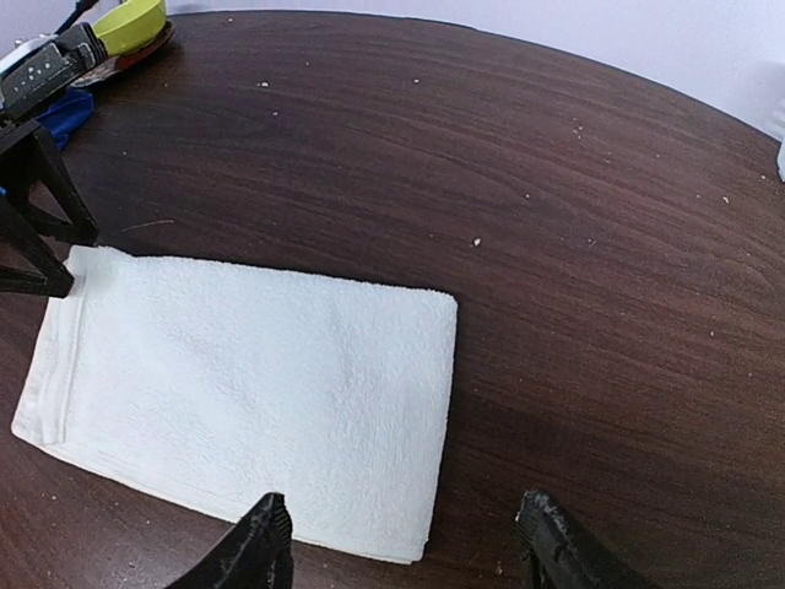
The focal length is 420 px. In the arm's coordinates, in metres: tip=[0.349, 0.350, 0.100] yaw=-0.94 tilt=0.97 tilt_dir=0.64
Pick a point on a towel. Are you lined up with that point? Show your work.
Towel: pixel (209, 385)
Going straight down, the gripper lands at: (410, 518)
Gap right in the image ≈ -0.094 m
Gap up in the image ≈ 0.058 m
Image right, in the arm's axes = (cos(yaw), sin(yaw)) = (cos(-0.94), sin(-0.94)) = (0.590, -0.808)
Image up, in the arm's axes = (-sin(yaw), cos(yaw)) = (0.808, 0.590)
Move = gap right × image right + gap up × image up = -0.094 × (0.590, -0.808) + 0.058 × (0.808, 0.590) = (-0.009, 0.110) m
New position = tip + move = (0.349, 0.350) + (-0.009, 0.110) = (0.340, 0.460) m
Distance to move = √((-0.009)² + 0.110²) = 0.110 m
Lined up (within 0.02 m)? 0.110 ≥ 0.02, so no
